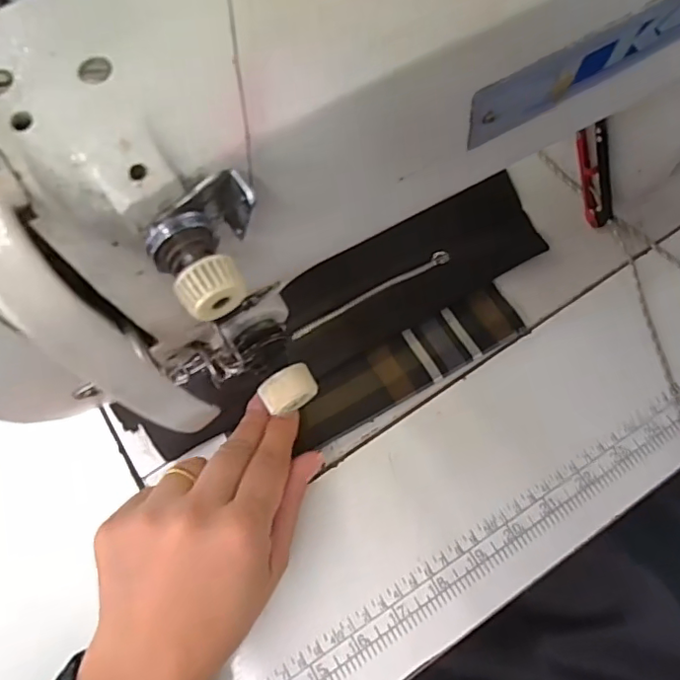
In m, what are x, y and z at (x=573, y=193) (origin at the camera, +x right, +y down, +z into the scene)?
(0.154, -0.096, 0.353)

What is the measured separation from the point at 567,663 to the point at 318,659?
230mm

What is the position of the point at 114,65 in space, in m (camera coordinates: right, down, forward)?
(-0.053, -0.065, 0.131)

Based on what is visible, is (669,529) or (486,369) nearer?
(486,369)

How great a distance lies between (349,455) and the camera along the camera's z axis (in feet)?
1.062

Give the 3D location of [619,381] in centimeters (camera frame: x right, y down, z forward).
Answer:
(16.7, 2.5, 32.2)

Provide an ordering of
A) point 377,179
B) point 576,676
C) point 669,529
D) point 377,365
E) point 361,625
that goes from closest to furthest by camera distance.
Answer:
point 377,179, point 361,625, point 377,365, point 576,676, point 669,529

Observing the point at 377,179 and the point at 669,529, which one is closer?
the point at 377,179

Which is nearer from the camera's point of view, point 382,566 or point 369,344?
point 382,566

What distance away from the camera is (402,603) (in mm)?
300

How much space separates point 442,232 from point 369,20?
0.714 ft

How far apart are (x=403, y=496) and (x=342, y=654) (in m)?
0.085

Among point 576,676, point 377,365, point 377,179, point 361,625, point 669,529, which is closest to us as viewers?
point 377,179

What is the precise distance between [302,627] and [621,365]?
235 mm

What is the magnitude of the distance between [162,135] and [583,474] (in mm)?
284

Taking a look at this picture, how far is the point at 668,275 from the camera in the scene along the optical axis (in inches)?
13.11

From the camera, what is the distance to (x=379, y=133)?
14.7 centimetres

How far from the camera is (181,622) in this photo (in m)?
0.250

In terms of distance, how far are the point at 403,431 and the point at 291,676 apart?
0.455 ft

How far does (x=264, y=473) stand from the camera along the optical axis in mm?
276

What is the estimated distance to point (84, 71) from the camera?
0.131 metres

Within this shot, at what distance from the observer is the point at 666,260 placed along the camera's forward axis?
1.105 feet

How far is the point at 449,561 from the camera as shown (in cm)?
30.4
